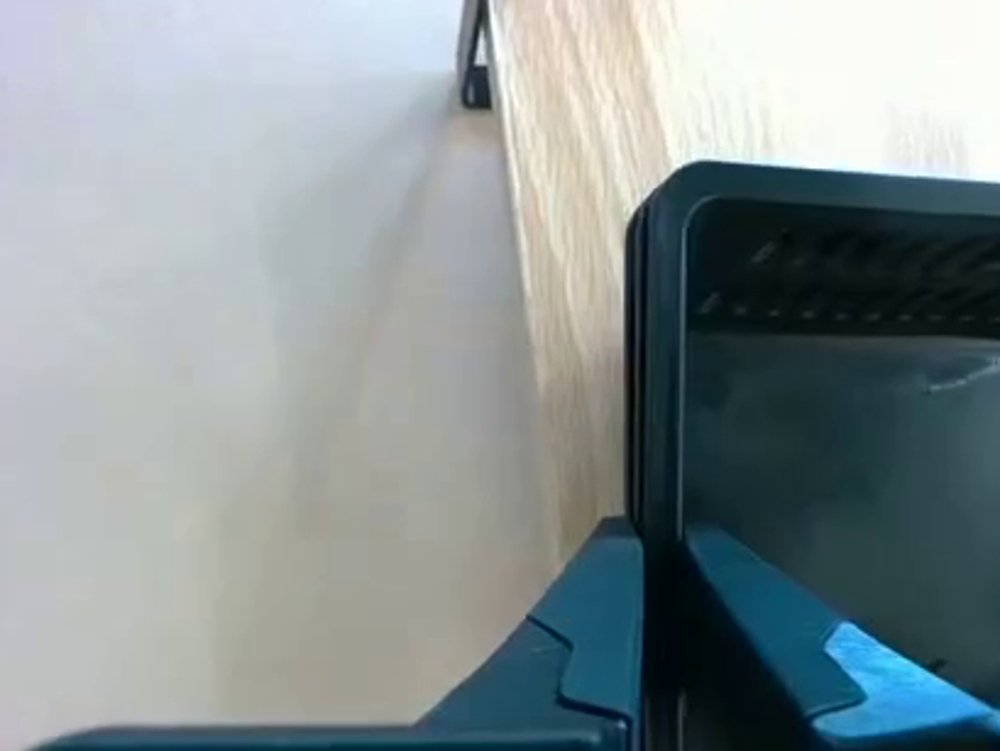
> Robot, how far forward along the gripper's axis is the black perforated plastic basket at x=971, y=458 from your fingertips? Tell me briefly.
6.0 cm.
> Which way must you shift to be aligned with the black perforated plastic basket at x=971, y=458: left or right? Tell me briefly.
Should be right.
